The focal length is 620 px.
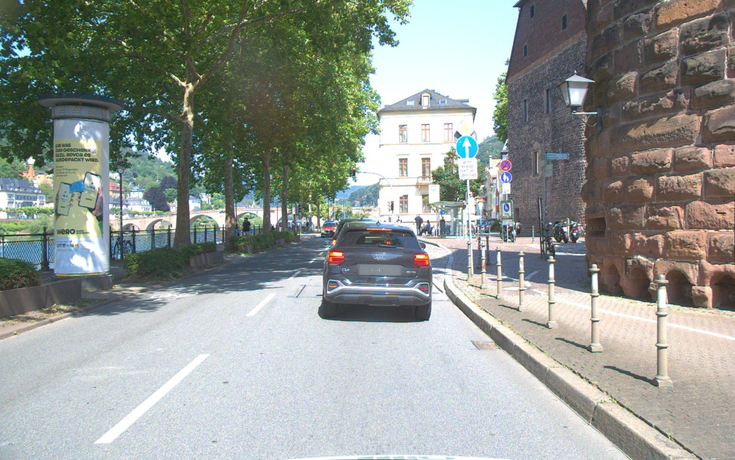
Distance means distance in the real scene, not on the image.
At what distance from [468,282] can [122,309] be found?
7.23 metres

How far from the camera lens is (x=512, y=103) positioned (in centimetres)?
5921

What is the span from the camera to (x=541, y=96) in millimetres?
52068

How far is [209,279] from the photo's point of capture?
711 inches

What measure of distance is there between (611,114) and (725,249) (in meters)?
3.01

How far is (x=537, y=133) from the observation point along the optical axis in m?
53.0

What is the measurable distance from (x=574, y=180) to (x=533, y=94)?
10923 mm

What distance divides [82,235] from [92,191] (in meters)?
1.00

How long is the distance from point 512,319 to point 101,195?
33.7ft

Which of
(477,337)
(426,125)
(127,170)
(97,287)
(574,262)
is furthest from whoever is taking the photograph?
(426,125)

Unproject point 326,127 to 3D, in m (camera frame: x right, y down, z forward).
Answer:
(-2.97, -5.97, 39.22)

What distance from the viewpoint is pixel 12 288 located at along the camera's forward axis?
1019cm

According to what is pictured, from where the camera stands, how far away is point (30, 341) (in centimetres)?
874

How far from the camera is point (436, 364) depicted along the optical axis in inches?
272

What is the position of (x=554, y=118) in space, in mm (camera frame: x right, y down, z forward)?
(14494, -8236, 49579)

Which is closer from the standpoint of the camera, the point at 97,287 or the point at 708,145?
the point at 708,145

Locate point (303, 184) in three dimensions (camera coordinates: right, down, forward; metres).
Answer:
(-8.51, -4.78, 75.37)

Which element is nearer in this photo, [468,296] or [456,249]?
[468,296]

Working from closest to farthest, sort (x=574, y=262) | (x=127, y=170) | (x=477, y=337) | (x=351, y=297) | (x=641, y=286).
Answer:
(x=477, y=337) < (x=351, y=297) < (x=641, y=286) < (x=574, y=262) < (x=127, y=170)

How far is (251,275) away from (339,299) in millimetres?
9561

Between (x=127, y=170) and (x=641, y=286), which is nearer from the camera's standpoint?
(x=641, y=286)

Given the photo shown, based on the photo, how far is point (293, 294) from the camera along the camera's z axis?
1280 centimetres

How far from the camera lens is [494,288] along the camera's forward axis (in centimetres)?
1254
